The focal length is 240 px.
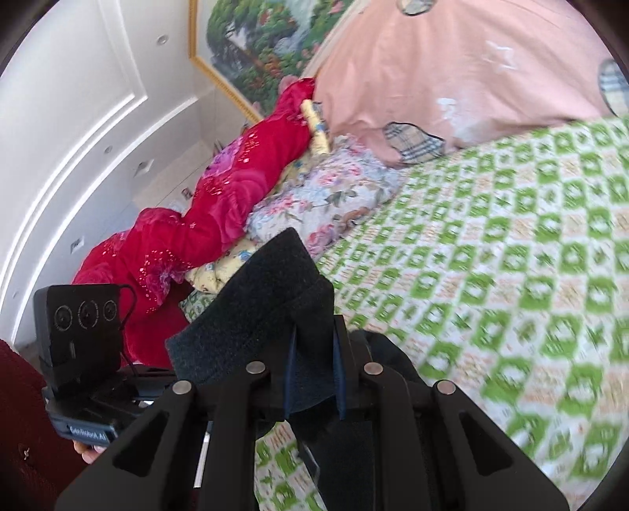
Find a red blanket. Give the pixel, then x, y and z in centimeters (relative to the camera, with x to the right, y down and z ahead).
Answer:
(220, 204), at (-25.0, -14.8, 61.9)

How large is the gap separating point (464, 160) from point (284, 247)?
0.437 meters

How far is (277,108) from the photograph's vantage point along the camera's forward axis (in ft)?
2.331

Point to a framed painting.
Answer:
(260, 43)

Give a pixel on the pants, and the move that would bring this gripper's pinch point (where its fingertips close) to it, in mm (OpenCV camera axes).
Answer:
(271, 299), offset (-21, -17, -14)

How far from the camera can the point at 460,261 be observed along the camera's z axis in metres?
0.284

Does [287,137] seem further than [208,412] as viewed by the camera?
Yes

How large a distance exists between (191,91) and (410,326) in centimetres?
252.7

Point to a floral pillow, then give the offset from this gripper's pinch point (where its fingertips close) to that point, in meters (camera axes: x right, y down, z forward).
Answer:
(326, 197), offset (0.038, -0.199, 0.491)

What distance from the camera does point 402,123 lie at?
46.9 cm

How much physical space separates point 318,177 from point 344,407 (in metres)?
0.639

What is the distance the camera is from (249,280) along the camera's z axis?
119 mm

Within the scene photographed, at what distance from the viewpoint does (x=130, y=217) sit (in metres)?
2.562

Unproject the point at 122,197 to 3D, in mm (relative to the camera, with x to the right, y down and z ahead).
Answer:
(-2324, -749, 2213)

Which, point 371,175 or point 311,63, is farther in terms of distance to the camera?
point 311,63

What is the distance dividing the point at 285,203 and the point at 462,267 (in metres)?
0.492

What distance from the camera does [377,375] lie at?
0.244 ft

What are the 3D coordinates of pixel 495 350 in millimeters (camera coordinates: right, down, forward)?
(175, 87, 169)

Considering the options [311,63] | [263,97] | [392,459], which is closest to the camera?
[392,459]

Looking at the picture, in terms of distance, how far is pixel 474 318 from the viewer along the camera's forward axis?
21.5 cm

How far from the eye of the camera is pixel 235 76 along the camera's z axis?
1.122m
